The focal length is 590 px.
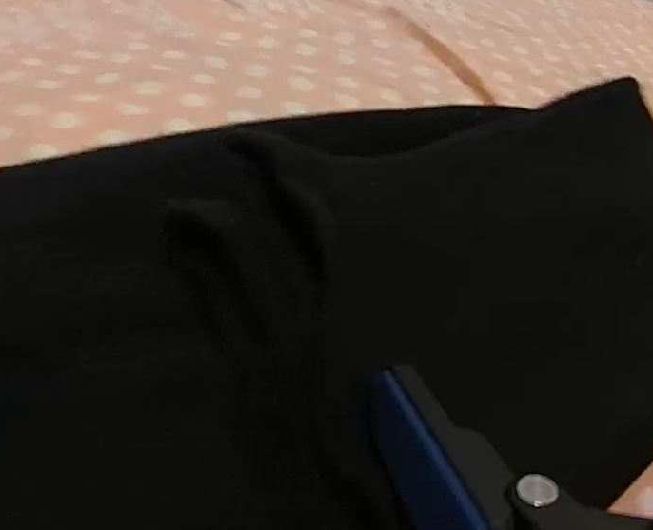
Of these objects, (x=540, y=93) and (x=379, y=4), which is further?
(x=379, y=4)

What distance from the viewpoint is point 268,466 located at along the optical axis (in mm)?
113

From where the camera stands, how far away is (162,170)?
15.1 centimetres

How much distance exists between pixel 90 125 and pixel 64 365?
0.125 m

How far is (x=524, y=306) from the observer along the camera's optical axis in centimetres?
16.3

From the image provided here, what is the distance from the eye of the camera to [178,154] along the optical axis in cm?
15.6

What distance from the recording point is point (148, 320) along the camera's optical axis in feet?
0.418

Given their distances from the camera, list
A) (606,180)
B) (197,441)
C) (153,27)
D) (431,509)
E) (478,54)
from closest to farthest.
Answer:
(431,509)
(197,441)
(606,180)
(153,27)
(478,54)

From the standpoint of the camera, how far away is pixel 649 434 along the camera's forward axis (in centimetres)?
15.0

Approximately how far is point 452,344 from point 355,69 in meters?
0.179

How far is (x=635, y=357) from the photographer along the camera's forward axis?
16.5cm

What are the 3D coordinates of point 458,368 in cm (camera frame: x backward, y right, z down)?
(-14.5, 3.4, 2.6)

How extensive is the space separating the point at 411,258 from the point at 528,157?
76 millimetres

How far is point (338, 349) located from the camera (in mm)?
134

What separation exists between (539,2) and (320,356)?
1.527 feet

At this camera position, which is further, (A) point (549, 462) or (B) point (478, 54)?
(B) point (478, 54)

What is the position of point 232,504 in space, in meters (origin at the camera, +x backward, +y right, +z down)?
(-0.106, -0.016, 0.047)

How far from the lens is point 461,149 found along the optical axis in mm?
191

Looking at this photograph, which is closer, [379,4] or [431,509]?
[431,509]

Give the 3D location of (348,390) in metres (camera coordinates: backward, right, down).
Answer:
(-0.129, 0.006, 0.028)

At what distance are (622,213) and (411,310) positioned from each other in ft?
0.363

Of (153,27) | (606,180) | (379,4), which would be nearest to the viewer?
(606,180)

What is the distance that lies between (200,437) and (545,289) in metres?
0.111
